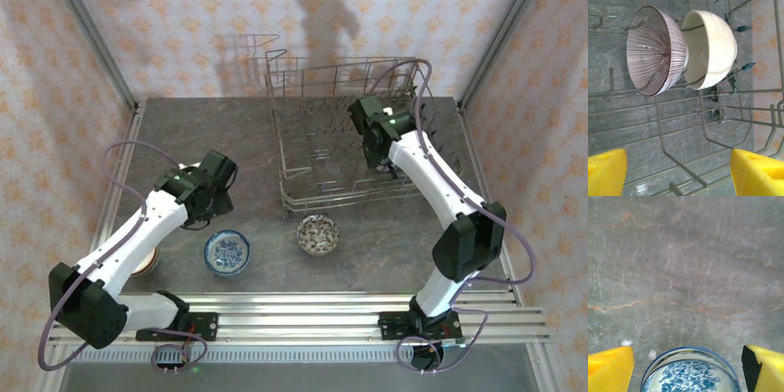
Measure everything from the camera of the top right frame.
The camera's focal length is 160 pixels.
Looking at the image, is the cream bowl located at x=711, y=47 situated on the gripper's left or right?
It's right for the cream bowl located at x=711, y=47.

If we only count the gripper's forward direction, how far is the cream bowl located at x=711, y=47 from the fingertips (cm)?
12.8 centimetres or so.

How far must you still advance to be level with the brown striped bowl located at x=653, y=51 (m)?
0.185 metres forward.

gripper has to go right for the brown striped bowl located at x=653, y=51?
no

